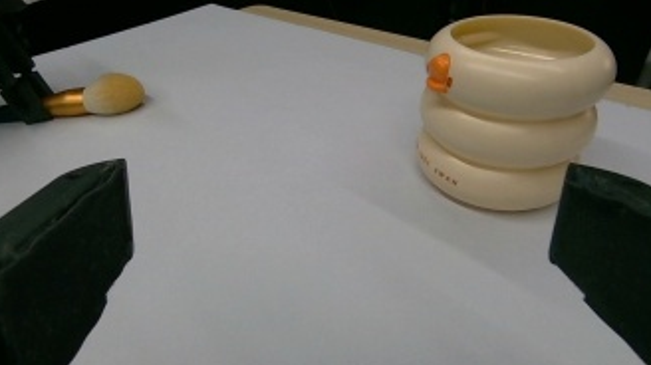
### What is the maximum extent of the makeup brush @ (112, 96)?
I'd guess 9.1 cm.

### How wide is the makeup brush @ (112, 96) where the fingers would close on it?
3.0 cm wide.

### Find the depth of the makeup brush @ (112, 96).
Roughly 40.2 cm from the viewpoint.

